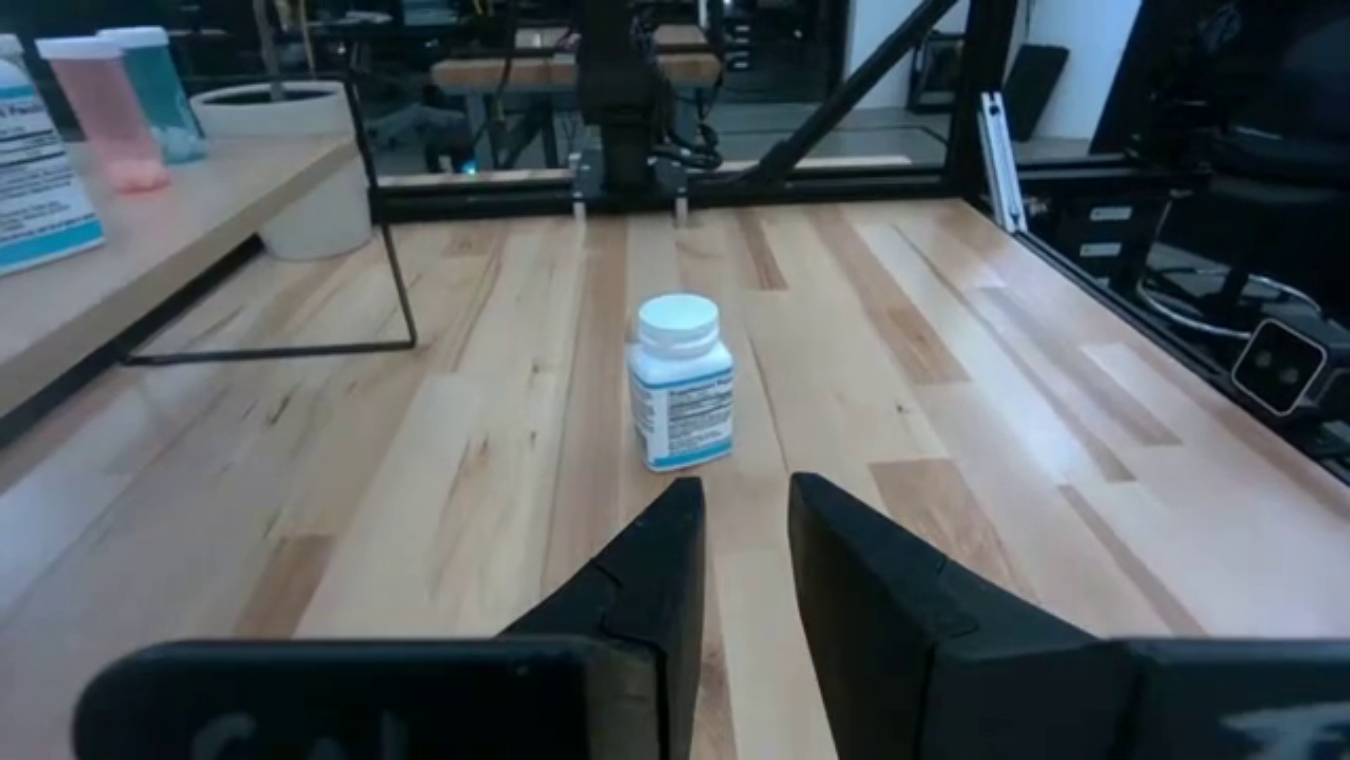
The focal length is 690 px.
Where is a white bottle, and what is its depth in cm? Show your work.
Pixel: (682, 366)
Endpoints: (674, 294), (689, 464)
Apparent span = sqrt((689 - 674)**2 + (464 - 294)**2) = 171 px
Actual span ~ 8.9 cm
Distance = focal length * actual span / apparent span = 690 * 8.9 / 171 = 35.9 cm
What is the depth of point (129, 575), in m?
0.31
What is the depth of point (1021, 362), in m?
0.45
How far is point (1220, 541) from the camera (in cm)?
31.0
